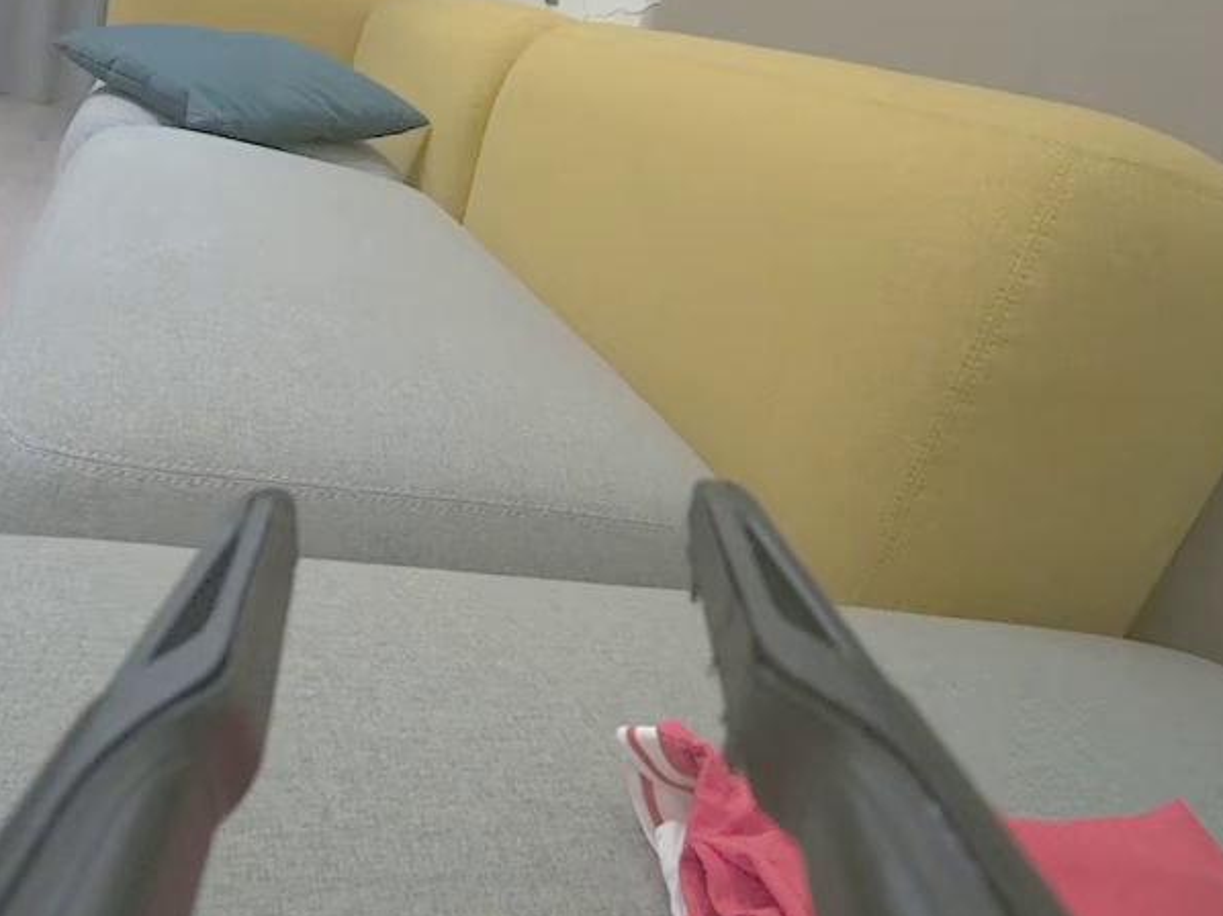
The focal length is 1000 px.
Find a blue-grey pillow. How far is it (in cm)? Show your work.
Position in the image: (238, 82)
Endpoints: (60, 45), (425, 125)
Size in the image = sqrt((425 - 60)^2 + (125 - 45)^2) = 374 px
True size: about 64.7 cm
Distance from the camera = focal length * true size / size in the image = 1000 * 64.7 / 374 = 173.0 cm
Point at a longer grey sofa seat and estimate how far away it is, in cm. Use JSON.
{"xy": [281, 326], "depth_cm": 75.0}
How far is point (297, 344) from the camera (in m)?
0.729
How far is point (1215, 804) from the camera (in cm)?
45.2
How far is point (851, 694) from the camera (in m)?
0.076
